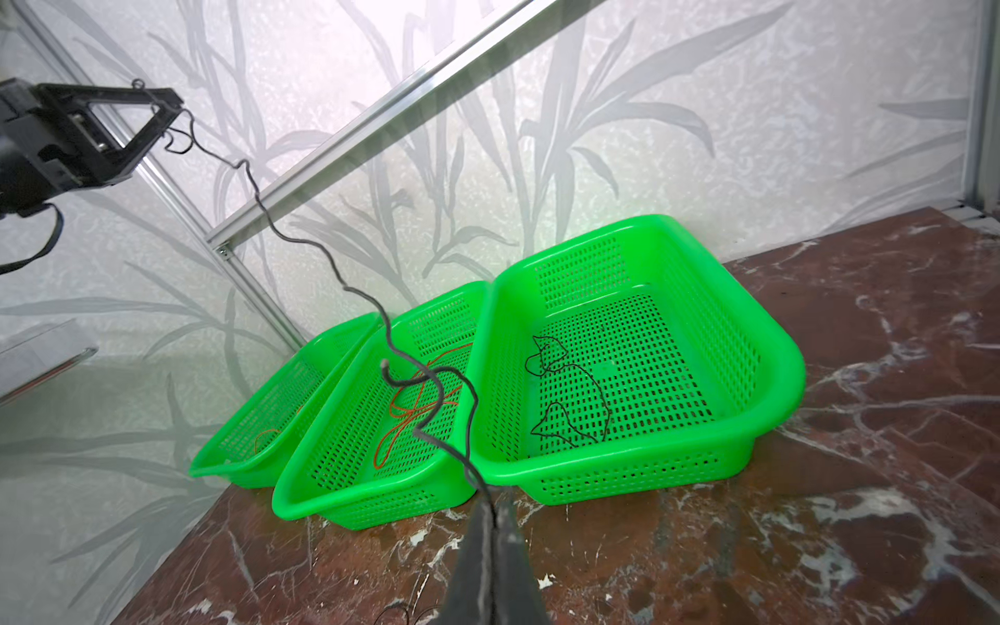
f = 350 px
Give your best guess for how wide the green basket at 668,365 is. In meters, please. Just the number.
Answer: 0.263
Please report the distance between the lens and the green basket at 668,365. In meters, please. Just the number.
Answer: 0.396
